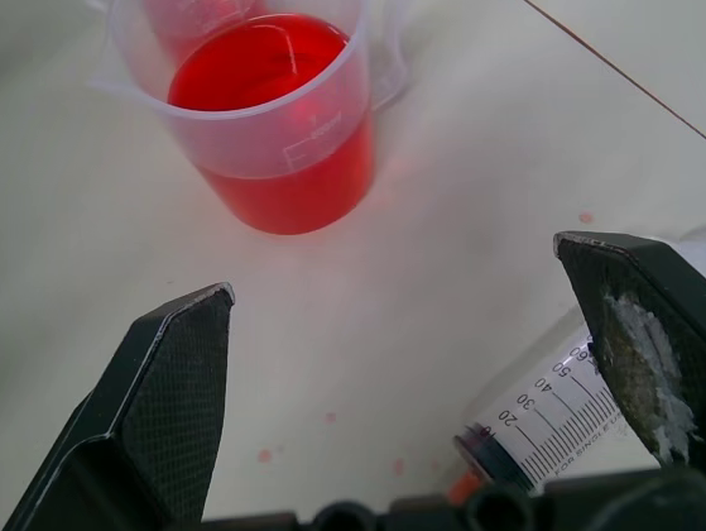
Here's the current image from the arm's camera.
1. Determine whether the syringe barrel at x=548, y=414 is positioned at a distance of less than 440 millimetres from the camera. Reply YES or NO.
YES
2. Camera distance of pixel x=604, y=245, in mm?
I'd estimate 82 millimetres.
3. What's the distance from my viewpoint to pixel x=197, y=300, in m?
Close to 0.087 metres.
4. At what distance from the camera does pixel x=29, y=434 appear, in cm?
Roughly 22.1 centimetres from the viewpoint.
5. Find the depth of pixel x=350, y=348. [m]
It's 0.227 metres away.
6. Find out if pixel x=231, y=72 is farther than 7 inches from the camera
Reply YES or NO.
YES
